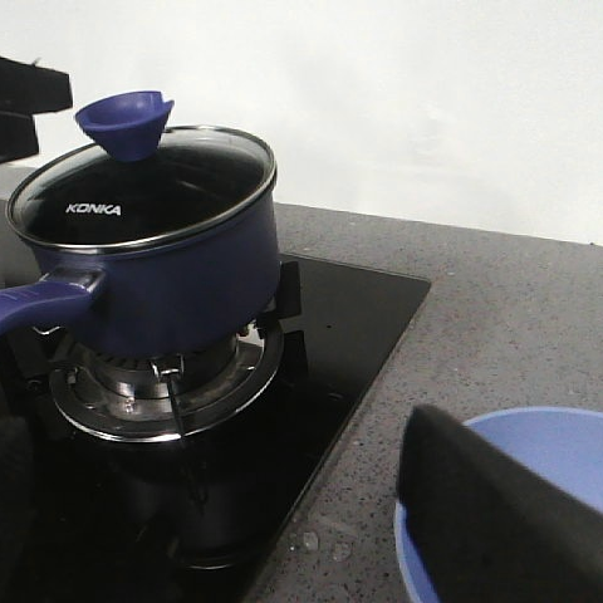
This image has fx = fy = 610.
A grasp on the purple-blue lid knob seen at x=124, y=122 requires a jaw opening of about 4.8 cm.
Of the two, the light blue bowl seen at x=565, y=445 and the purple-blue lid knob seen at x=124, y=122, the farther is the purple-blue lid knob.
